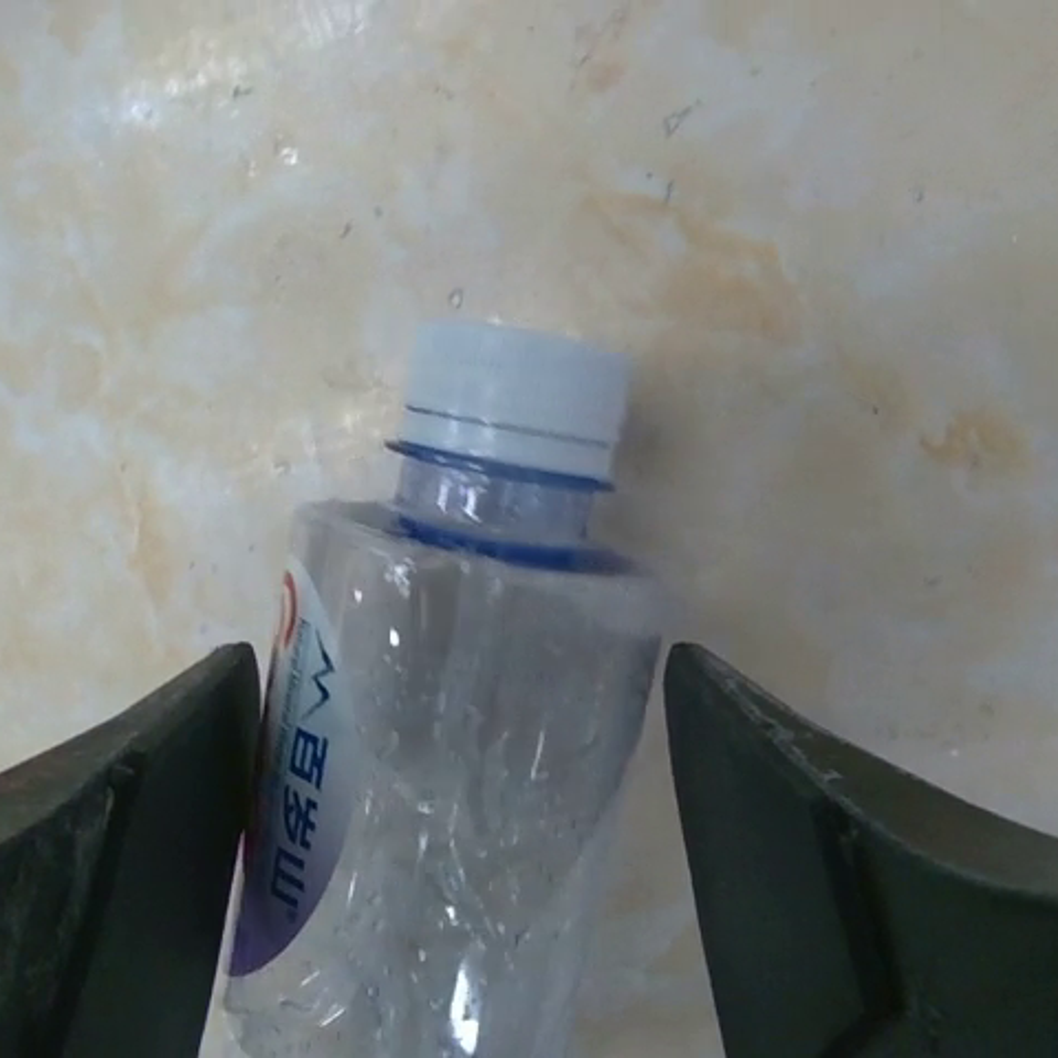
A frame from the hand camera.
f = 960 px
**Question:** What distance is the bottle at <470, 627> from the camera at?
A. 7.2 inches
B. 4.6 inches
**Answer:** B.

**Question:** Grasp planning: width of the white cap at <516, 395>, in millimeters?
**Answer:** 17 millimeters.

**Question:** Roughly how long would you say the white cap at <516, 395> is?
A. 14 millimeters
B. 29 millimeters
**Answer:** B.

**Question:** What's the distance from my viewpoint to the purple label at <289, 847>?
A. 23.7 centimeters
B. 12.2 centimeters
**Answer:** B.

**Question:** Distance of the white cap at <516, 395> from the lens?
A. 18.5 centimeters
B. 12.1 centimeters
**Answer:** B.

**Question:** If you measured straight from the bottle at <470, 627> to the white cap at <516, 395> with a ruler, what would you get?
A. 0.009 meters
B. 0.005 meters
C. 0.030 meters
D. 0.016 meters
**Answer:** C.

